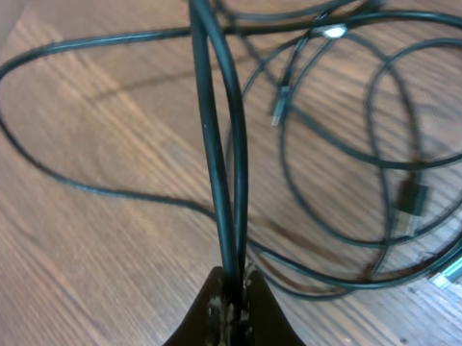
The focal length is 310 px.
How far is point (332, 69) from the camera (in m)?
0.214
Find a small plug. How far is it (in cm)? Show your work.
Position in the image: (414, 191)
Edge pixels: (402, 234), (416, 179)
Span in the image = sqrt((416 - 402)^2 + (234 - 179)^2) = 57 px
Physical span ≈ 3.4 cm
Depth = focal length * physical span / span in the image = 310 * 3.4 / 57 = 18.5 cm
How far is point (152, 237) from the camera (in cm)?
25.2
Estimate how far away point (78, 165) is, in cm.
28.8
